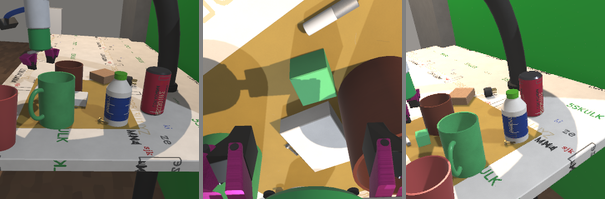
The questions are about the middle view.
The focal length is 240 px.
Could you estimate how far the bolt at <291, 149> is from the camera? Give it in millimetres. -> Close to 291 millimetres.
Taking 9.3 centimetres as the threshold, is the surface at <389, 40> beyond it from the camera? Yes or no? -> yes
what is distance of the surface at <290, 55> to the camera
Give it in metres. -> That's 0.210 metres.
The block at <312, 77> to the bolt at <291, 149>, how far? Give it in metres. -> About 0.132 metres.
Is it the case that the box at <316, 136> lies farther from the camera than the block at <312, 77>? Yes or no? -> yes
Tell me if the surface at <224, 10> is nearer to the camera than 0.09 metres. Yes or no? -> no
